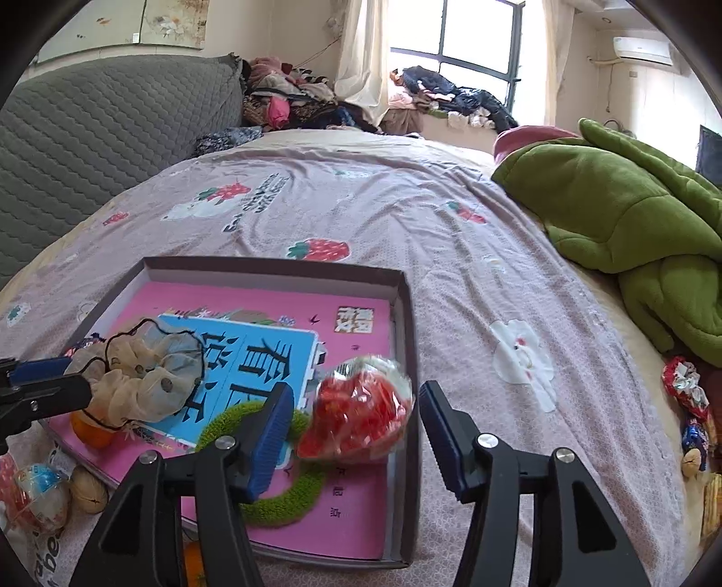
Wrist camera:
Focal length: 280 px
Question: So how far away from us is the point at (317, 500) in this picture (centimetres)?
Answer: Around 12.5 centimetres

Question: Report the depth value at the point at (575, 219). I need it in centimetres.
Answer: Around 39.1 centimetres

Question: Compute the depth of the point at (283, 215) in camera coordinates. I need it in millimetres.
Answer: Around 388 millimetres

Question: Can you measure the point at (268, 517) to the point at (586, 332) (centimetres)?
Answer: Around 33.4 centimetres

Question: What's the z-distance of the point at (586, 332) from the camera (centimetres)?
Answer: Around 23.1 centimetres

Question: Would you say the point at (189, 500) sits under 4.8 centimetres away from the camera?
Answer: No

